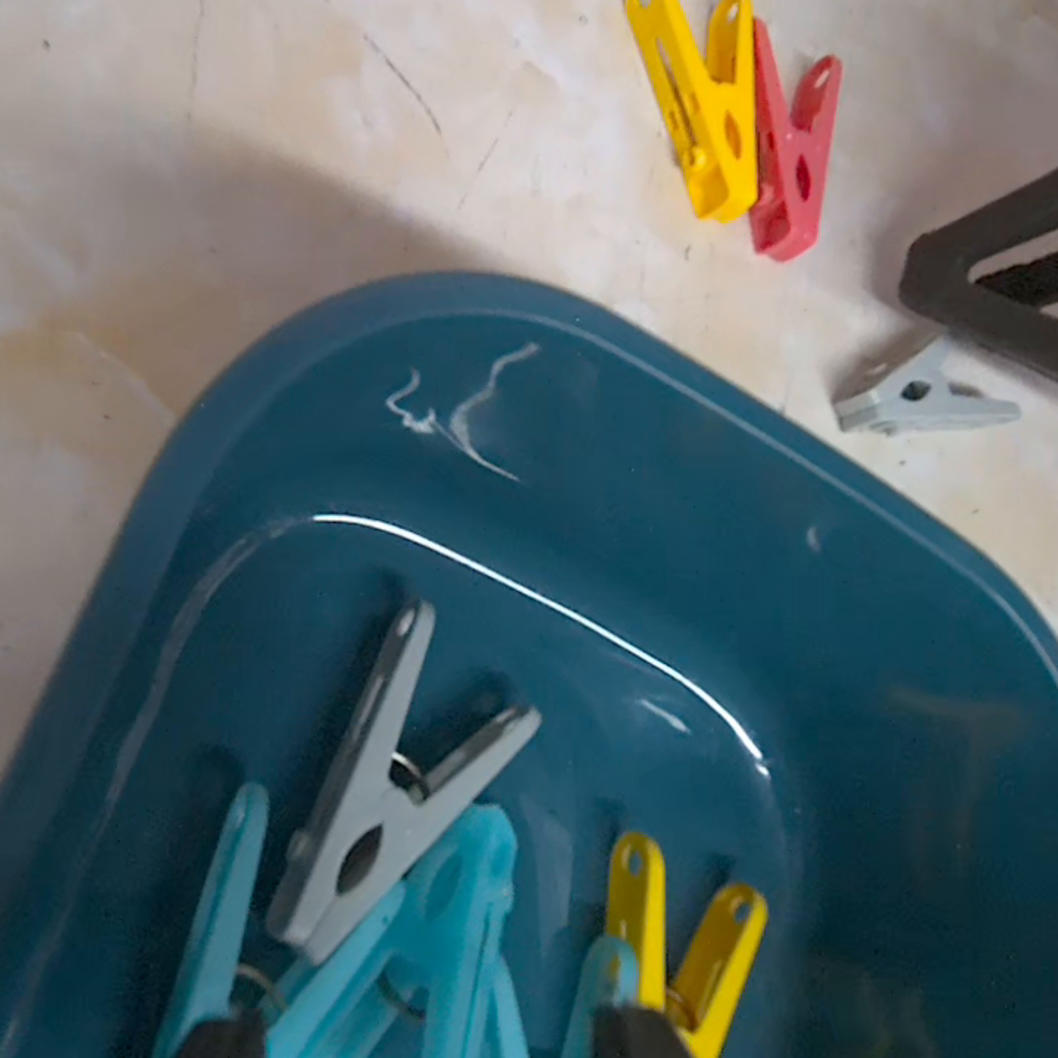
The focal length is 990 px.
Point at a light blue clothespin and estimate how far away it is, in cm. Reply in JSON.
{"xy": [431, 933], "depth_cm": 15.7}
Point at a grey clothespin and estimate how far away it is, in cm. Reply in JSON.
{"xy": [901, 400], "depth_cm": 23.6}
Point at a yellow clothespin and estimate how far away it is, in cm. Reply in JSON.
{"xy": [706, 94], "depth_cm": 22.5}
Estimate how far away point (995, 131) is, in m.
0.292
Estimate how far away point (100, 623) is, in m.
0.095
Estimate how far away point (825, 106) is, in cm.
24.4
